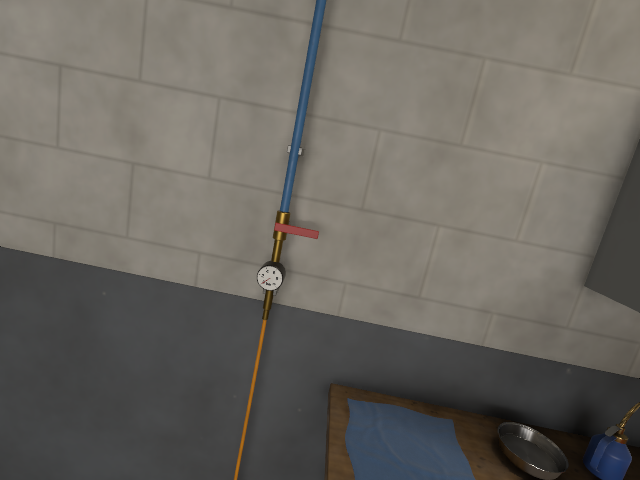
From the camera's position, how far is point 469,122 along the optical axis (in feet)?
2.722

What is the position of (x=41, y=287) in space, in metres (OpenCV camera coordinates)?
(-0.782, 0.133, 0.972)

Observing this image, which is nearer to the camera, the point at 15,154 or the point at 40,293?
the point at 15,154

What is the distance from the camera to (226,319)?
963 mm

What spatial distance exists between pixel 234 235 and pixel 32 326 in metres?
0.663

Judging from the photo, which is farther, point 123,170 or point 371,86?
point 123,170

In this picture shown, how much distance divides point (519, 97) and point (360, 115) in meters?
0.373

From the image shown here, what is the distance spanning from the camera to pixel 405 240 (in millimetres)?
895

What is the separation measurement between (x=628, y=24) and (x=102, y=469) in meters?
1.852

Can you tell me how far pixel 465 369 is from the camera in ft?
3.138

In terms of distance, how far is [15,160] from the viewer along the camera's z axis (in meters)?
0.905

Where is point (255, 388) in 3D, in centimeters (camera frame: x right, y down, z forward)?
(-18.7, 43.0, 100.2)

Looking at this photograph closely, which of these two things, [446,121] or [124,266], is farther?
[124,266]

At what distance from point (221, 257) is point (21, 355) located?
2.255 ft

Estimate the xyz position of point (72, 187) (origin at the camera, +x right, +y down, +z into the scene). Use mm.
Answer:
(-653, -138, 912)

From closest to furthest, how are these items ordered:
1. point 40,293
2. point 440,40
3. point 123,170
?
point 440,40 → point 123,170 → point 40,293

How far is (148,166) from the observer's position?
2.921ft

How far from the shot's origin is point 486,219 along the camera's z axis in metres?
0.874

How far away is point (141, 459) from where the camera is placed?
1.073 meters

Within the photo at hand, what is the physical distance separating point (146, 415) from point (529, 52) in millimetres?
1407

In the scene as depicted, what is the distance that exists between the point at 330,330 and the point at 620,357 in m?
0.782

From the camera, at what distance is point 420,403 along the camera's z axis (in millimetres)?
971

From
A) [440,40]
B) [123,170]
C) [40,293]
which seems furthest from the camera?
[40,293]
